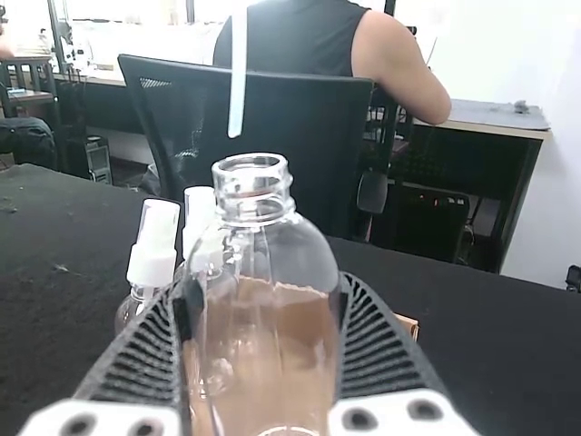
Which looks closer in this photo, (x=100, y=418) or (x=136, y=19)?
(x=100, y=418)

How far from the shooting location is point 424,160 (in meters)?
1.64

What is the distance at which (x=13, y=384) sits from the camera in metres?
0.29

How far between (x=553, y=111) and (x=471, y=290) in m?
1.34

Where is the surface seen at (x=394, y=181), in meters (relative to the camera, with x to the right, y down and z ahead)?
(0.374, -0.109, 1.403)

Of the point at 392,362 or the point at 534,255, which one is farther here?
the point at 534,255

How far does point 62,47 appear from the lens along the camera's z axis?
6.529 feet

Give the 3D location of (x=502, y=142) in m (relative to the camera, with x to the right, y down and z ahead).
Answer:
(0.819, -0.267, 1.556)

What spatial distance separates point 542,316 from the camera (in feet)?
1.24

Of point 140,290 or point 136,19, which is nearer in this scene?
point 140,290

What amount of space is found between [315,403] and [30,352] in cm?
29.5

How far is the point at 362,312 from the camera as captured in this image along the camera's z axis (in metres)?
0.11

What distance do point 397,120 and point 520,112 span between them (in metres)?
0.81

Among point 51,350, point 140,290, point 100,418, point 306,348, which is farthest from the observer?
point 51,350

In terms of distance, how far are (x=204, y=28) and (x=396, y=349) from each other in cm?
255.5

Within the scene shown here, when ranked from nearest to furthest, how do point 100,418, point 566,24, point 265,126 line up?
point 100,418 → point 265,126 → point 566,24

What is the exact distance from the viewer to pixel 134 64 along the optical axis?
751mm

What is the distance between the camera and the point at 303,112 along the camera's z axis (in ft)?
2.31

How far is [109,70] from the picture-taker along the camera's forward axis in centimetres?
229.6

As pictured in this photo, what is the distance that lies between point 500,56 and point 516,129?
1.915ft

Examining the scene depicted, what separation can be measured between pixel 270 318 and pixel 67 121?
240.4cm

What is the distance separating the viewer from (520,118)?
60.13 inches

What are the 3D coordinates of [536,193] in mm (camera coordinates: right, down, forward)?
(915, -70, 1500)
